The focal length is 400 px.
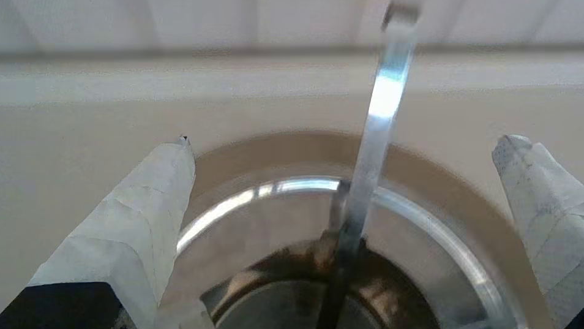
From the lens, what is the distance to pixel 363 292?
250mm

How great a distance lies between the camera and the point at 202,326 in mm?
231

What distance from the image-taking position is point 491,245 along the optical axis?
0.865 feet

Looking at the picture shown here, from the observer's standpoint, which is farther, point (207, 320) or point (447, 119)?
point (447, 119)

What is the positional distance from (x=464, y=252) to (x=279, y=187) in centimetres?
13.3

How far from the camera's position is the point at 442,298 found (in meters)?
0.25

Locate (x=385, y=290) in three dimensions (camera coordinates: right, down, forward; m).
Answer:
(0.060, 0.081, 0.251)

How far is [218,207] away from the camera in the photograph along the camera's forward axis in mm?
268

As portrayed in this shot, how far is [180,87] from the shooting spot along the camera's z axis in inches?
12.28

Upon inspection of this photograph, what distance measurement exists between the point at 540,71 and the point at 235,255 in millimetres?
300

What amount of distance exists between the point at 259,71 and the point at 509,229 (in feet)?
0.71

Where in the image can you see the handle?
(375, 128)

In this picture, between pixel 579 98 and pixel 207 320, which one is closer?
pixel 207 320

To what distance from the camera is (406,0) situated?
0.944ft

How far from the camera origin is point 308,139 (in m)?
0.30

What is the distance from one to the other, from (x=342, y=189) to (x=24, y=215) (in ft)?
0.69

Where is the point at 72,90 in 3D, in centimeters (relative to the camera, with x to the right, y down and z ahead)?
(-16.3, -5.5, 30.3)
